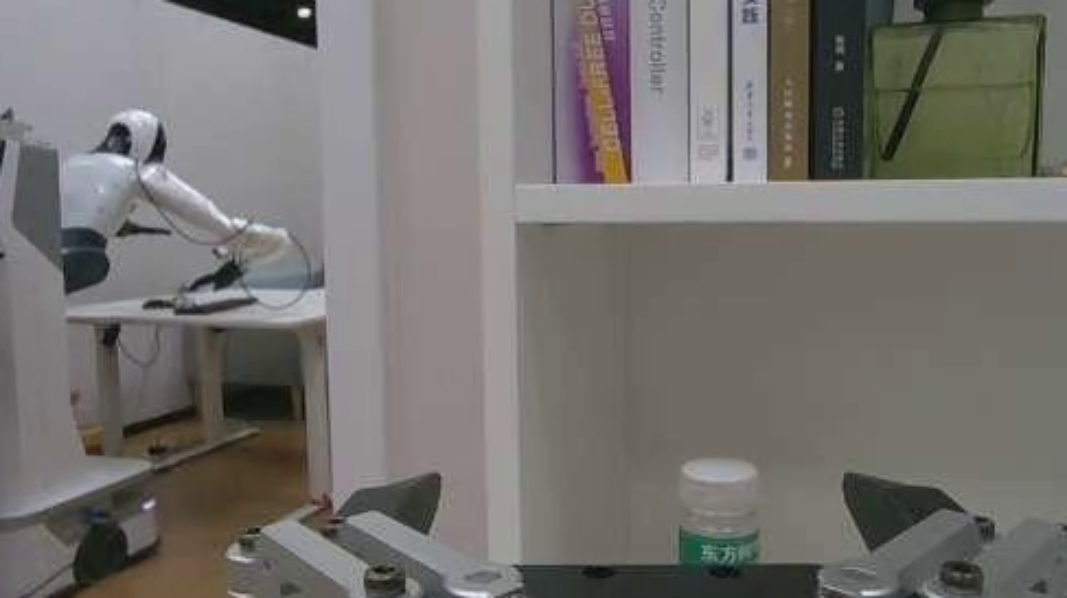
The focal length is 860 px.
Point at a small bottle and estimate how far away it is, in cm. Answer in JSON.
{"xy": [719, 489], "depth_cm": 41.4}
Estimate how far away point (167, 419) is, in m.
4.041
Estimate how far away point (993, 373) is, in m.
0.578
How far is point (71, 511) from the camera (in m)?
2.333
